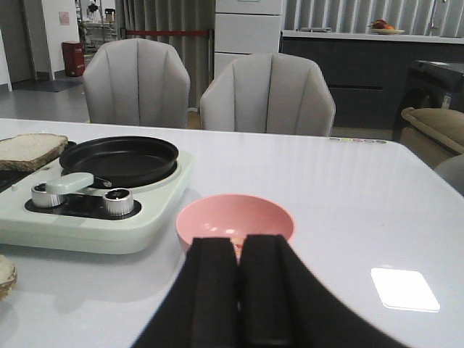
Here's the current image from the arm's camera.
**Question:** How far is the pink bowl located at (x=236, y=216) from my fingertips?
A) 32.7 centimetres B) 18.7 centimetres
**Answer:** A)

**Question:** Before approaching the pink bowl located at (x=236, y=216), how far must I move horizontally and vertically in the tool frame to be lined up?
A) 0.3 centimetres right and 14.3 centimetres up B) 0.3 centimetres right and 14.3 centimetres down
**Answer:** B)

